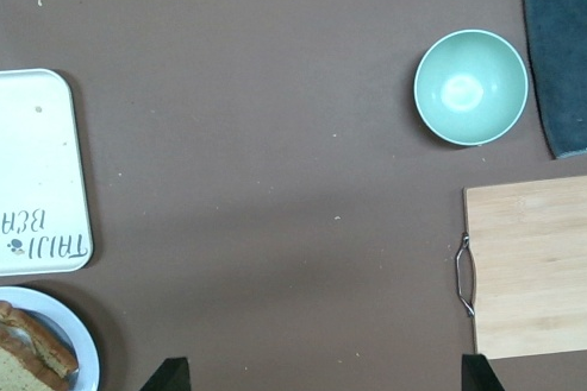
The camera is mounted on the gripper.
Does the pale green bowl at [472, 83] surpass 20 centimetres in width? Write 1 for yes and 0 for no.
0
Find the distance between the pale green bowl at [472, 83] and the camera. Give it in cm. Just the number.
57.8
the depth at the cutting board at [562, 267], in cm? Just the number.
60.9
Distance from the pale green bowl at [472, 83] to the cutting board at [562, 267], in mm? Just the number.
271
